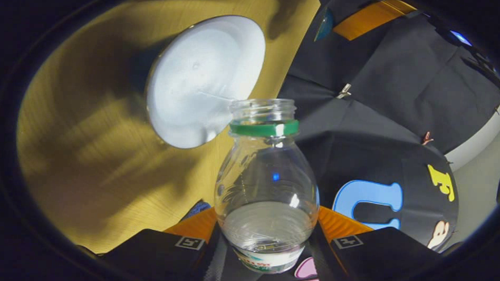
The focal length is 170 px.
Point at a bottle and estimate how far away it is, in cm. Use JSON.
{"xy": [266, 185], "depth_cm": 8.4}
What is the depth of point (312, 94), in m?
0.680
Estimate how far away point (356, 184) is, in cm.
54.0
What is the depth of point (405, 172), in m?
0.491
